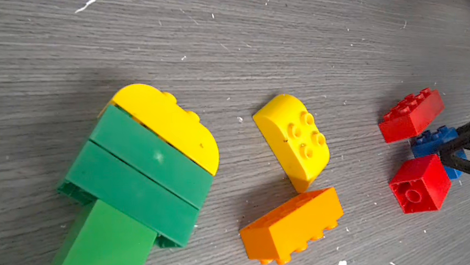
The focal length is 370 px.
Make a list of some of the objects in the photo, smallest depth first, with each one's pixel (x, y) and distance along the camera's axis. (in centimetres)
1. green toy block: [95, 173], 16.1 cm
2. green toy block: [116, 131], 17.0 cm
3. yellow toy block: [159, 111], 18.4 cm
4. orange toy block: [287, 230], 21.7 cm
5. yellow toy block: [291, 131], 24.7 cm
6. red toy block: [412, 116], 31.8 cm

